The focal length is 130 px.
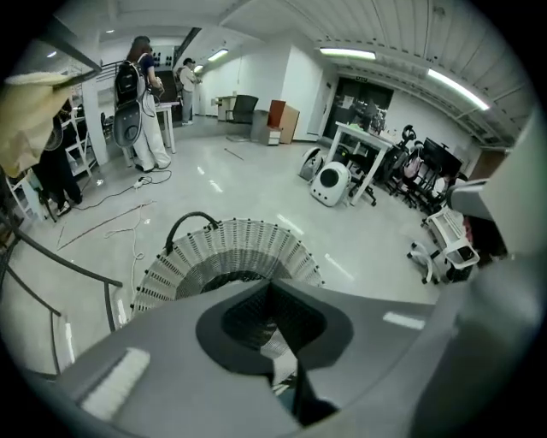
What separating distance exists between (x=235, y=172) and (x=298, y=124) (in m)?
2.938

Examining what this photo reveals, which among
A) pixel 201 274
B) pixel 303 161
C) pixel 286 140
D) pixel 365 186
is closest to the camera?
pixel 201 274

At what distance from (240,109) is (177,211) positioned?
2.479m

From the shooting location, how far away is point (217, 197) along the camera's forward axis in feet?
3.460

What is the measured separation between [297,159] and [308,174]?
0.870 meters

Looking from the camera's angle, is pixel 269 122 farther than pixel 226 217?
Yes

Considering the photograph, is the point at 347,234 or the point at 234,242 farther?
the point at 347,234

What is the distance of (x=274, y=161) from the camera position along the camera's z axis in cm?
192.2

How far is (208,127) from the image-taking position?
2.622m

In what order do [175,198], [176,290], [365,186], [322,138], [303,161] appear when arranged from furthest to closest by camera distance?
[322,138], [303,161], [365,186], [175,198], [176,290]

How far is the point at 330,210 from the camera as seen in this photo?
46.62 inches

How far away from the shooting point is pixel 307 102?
9.037ft

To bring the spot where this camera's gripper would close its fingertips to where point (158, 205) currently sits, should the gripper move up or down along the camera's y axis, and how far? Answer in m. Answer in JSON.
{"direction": "up", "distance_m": 0.134}

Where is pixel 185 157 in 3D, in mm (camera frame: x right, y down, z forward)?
(-1204, -843, 1595)

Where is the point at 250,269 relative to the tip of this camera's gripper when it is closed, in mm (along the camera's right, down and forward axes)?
(-82, 172, 397)

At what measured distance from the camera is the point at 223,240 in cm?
37.4

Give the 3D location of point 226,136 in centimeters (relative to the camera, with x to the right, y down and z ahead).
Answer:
(-102.0, -194.1, 278.2)

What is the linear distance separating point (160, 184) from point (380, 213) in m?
2.591

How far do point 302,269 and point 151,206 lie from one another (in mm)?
1177

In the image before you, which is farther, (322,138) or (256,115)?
(322,138)

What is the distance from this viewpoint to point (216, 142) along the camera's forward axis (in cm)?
231.7

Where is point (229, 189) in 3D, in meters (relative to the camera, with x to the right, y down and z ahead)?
(-0.366, -0.245, 1.163)

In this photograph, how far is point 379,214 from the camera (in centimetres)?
134.9

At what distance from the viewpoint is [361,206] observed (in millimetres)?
1375

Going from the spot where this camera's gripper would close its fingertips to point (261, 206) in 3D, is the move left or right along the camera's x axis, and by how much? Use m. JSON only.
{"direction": "left", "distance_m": 0.071}

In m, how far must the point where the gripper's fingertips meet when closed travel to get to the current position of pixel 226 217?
0.853

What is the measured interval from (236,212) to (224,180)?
520mm
